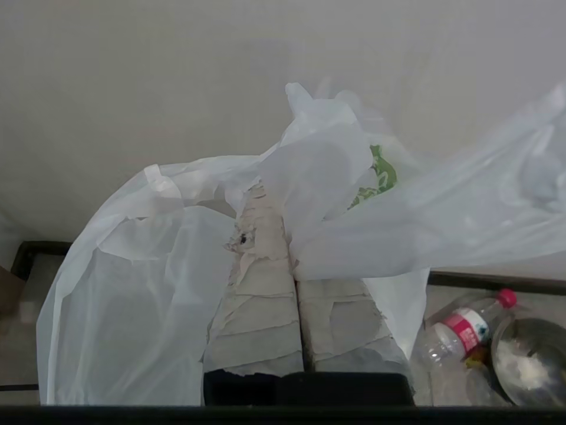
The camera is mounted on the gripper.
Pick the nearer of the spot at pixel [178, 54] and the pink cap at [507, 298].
The spot at pixel [178, 54] sits closer.
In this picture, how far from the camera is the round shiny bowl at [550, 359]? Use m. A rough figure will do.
That's 0.64 metres.
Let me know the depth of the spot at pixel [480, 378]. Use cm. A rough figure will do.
It's roughly 68 centimetres from the lens.
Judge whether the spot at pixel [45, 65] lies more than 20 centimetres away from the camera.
Yes
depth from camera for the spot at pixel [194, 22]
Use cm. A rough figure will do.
Approximately 31 centimetres.
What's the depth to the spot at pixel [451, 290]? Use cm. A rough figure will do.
That's 78 centimetres.
